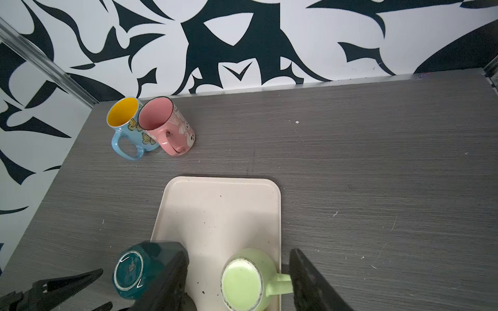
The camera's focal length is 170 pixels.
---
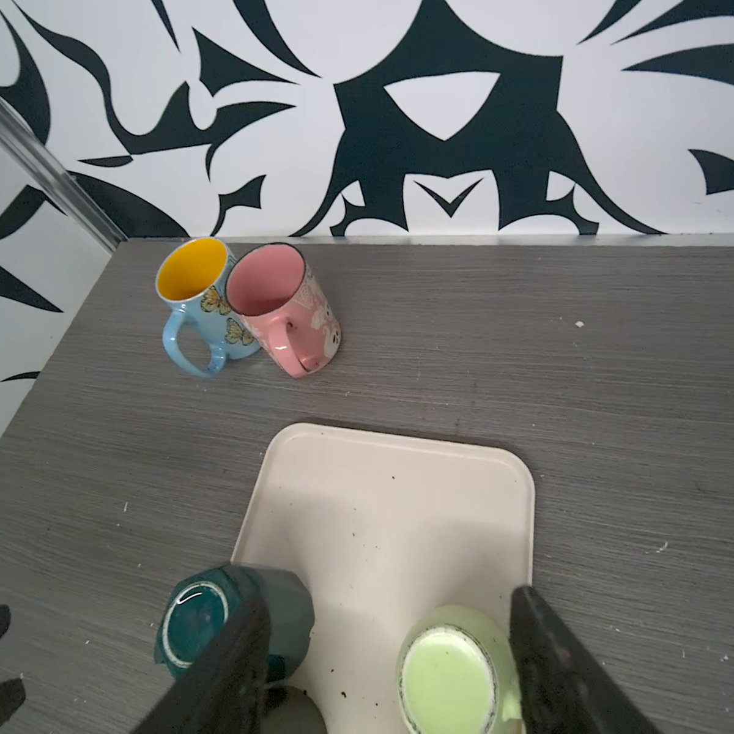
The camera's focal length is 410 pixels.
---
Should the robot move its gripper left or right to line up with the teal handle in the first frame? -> Left
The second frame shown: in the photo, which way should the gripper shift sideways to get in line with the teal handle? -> Left
